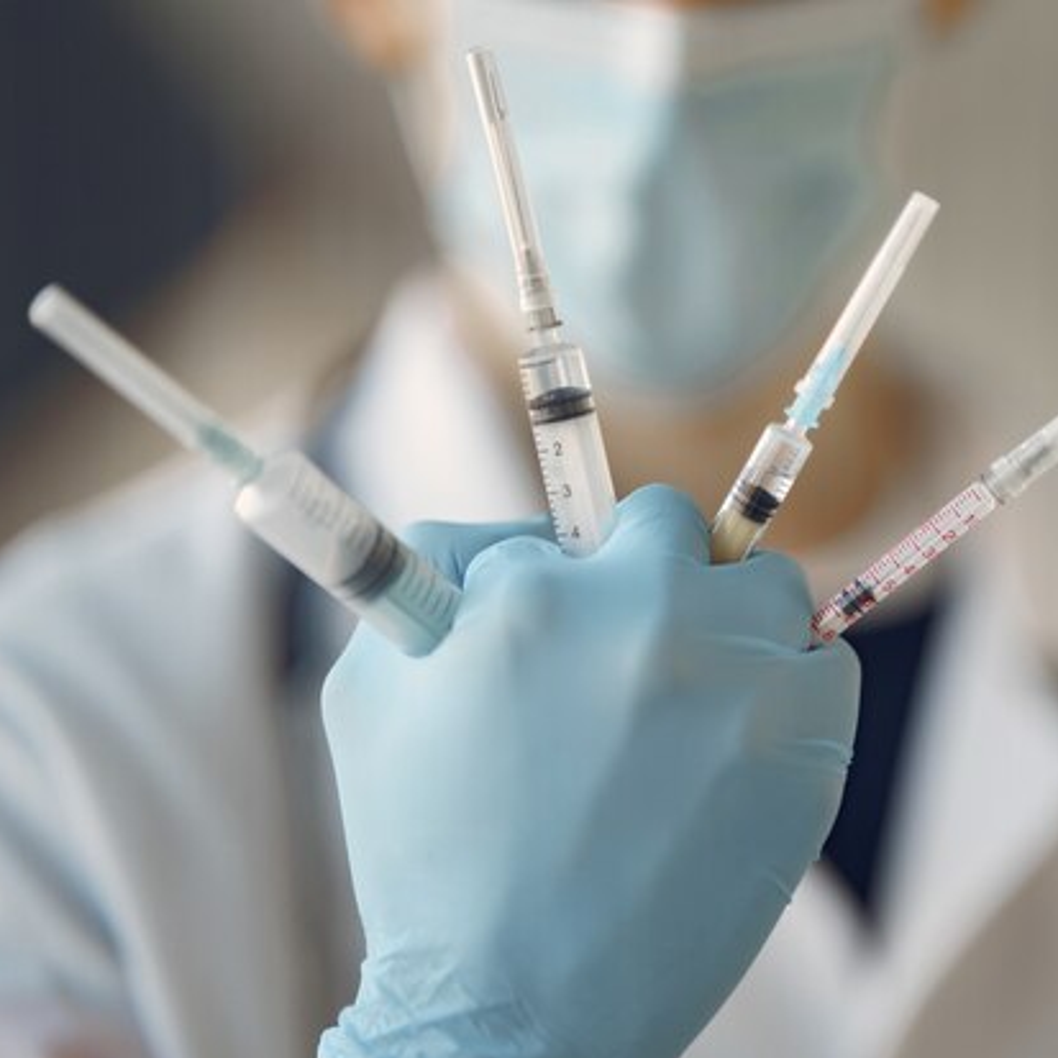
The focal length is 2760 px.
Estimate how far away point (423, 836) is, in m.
0.478
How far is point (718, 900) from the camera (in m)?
0.483
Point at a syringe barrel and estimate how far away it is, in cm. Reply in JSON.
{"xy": [349, 552], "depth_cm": 46.4}
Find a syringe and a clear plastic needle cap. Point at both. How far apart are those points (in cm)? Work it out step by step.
Syringe: pixel (549, 347), depth ≈ 49.0 cm
Clear plastic needle cap: pixel (862, 313), depth ≈ 49.4 cm
Gap across the image ≈ 5.6 cm
Depth gap = 49.4 − 49.0 = 0.4 cm
Straight-line distance = √(gap across the image² + depth gap²) = √(5.6² + 0.4²) = 5.6 cm
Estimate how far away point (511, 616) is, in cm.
47.5
